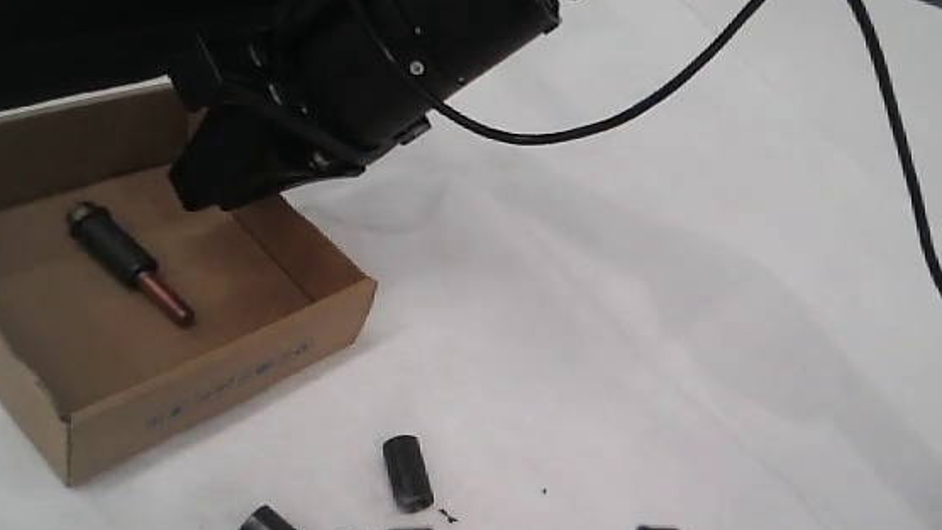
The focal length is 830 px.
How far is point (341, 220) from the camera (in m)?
0.477
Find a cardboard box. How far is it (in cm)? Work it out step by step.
Pixel: (94, 373)
Opposite edges: (59, 107), (221, 411)
Span in the image = √((221 - 59)² + (411 - 107)²) = 344 px
Physical span ≈ 15.5 cm
Distance = focal length · physical span / span in the image = 830 · 15.5 / 344 = 37.4 cm
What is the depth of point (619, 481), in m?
0.451
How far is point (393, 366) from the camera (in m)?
0.434
